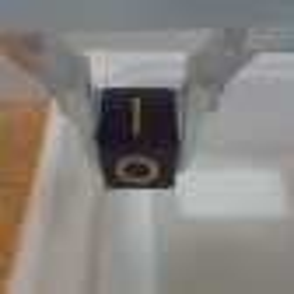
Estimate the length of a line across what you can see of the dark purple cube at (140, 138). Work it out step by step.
True span: about 3.9 cm
Opposite edges: (96, 138), (176, 138)
Apparent span = 176 - 96 = 80 px
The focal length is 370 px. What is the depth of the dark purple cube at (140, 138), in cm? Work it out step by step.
Depth = focal length * true span / apparent span = 370 * 3.9 / 80 = 18.0 cm
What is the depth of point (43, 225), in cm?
19.5
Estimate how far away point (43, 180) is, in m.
0.21
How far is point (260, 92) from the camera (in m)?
0.31
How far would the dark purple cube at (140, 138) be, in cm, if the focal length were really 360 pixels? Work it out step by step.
Depth = focal length * true span / apparent span = 360 * 3.9 / 80 = 17.6 cm
